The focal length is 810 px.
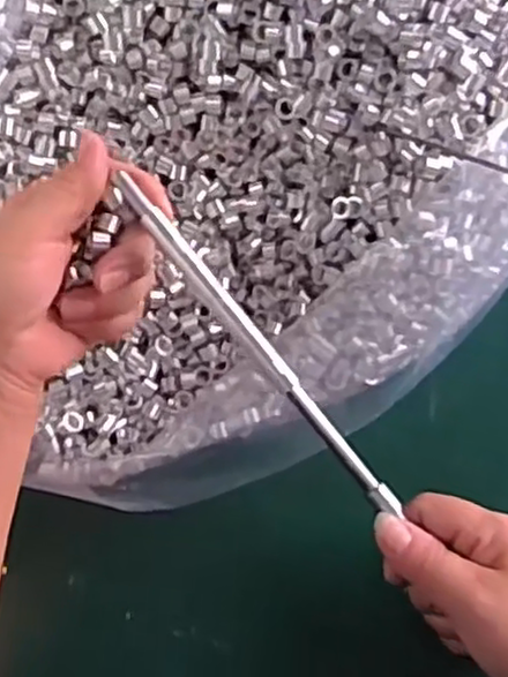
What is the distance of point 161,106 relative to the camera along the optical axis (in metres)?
0.462

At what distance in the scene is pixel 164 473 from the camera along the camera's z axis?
44.0cm

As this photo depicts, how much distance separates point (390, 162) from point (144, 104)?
142 mm

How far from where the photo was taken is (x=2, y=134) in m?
0.454

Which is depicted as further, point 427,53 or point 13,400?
point 427,53

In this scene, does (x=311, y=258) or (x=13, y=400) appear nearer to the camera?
(x=13, y=400)

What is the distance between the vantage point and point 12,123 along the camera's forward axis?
454 mm

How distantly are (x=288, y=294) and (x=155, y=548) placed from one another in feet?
0.529

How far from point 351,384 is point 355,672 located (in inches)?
6.10

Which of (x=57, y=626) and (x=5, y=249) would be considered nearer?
(x=5, y=249)

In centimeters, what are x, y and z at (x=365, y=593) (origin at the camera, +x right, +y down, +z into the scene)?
(6.1, 14.0, 44.4)

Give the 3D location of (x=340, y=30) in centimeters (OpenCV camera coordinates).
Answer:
(4.6, -16.5, 43.9)

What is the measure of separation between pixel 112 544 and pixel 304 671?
0.411 ft

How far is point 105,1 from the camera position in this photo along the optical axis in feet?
1.452

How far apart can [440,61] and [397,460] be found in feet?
0.737

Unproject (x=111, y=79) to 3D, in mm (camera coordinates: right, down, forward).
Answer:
(-80, -146, 459)

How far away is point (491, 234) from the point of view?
0.436 metres

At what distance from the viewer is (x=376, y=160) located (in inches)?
17.47

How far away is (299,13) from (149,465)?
0.851 ft

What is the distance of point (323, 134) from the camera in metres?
0.450

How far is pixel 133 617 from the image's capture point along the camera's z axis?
44.9cm
